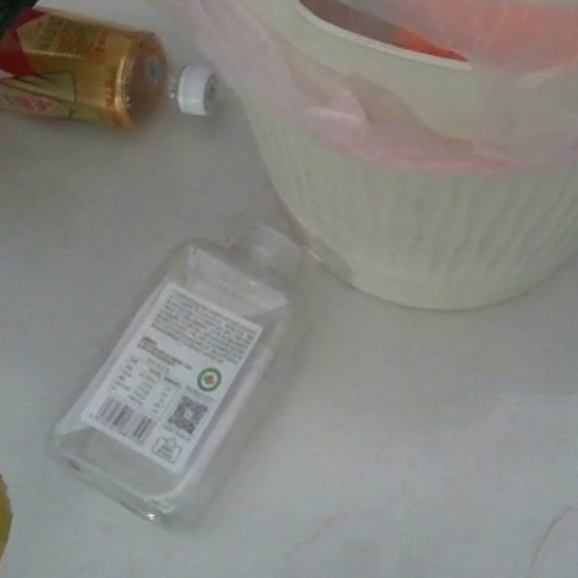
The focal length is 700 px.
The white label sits twenty-eight centimetres from the gripper's fingertips.
